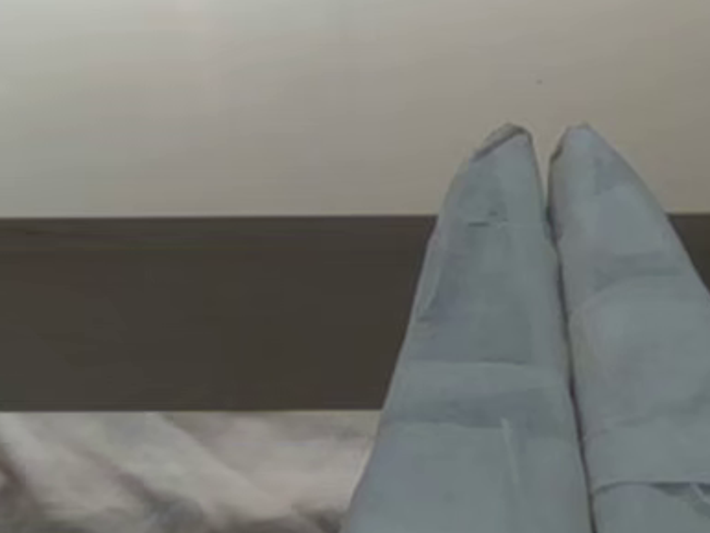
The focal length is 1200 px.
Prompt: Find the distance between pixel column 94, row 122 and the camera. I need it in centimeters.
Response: Approximately 47.7 cm.

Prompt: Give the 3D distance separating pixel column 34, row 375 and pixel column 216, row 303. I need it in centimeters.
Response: About 8.6 cm.

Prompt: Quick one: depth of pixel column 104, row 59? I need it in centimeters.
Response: The depth is 51.7 cm.

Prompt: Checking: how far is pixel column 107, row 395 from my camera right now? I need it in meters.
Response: I'd say 0.487 m.

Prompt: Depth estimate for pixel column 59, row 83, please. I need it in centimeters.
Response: About 50.3 cm.

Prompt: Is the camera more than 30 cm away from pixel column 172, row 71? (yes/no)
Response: Yes.

